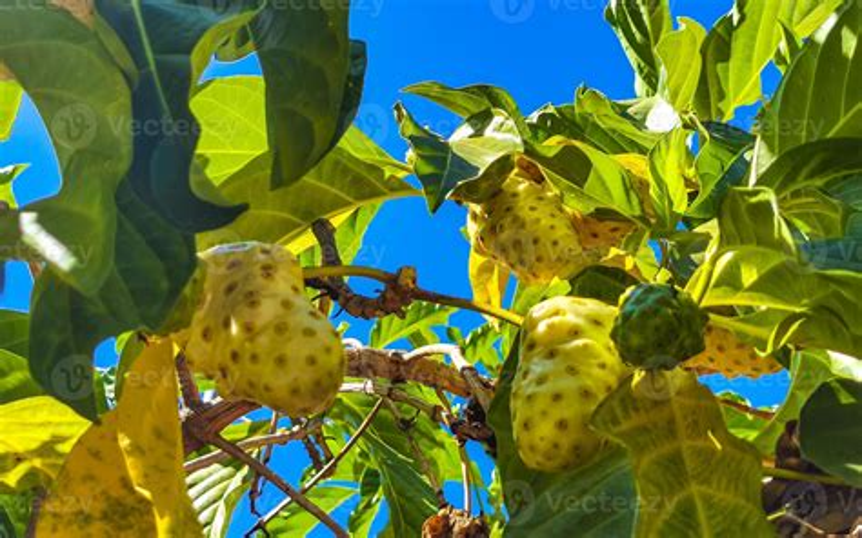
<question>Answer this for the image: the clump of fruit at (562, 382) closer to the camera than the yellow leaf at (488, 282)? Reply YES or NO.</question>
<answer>YES</answer>
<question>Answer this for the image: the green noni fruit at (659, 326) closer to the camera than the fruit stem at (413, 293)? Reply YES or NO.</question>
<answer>YES</answer>
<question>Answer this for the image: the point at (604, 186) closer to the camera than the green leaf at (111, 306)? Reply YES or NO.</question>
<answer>NO</answer>
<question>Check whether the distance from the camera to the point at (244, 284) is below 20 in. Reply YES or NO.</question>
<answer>NO</answer>
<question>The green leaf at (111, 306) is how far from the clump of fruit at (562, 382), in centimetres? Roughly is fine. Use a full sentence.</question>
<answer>Taking depth into account, the clump of fruit at (562, 382) and the green leaf at (111, 306) are 26 cm apart.</answer>
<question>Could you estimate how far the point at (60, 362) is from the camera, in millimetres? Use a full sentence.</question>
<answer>From where the picture was taken, the point at (60, 362) is about 850 mm away.</answer>
